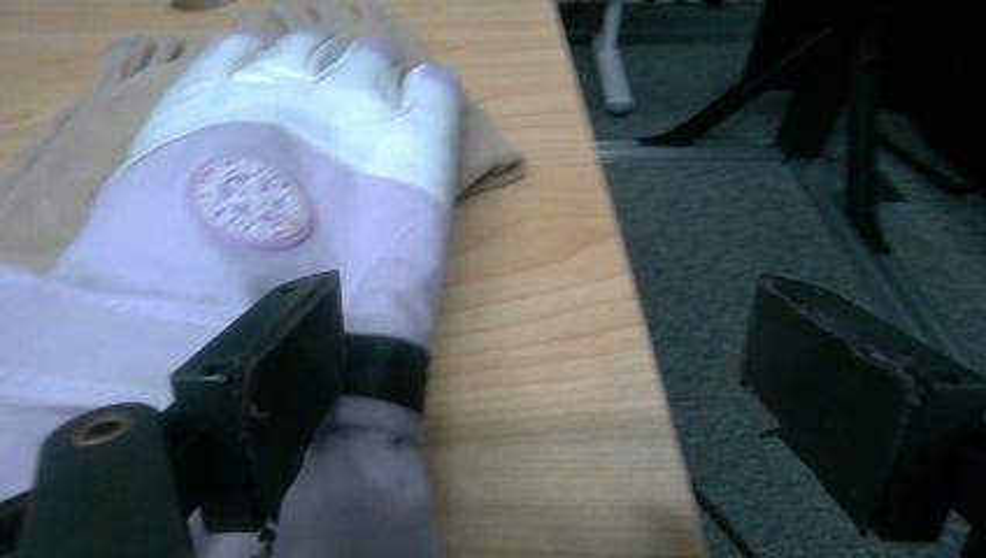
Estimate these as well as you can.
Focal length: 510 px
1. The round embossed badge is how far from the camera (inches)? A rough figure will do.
Looks like 5 inches.
